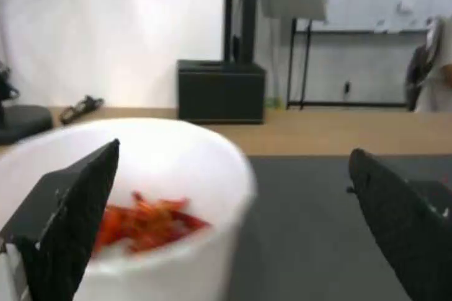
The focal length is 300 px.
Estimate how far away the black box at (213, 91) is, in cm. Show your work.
Actual span ≈ 19.3 cm
Edge pixels: (178, 91), (264, 93)
Apparent span = sqrt((264 - 178)^2 + (93 - 91)^2) = 86 px
Distance from the camera = focal length * actual span / apparent span = 300 * 19.3 / 86 = 67.3 cm
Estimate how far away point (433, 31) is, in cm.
198.0
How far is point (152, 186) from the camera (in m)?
0.376
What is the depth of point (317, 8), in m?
1.726
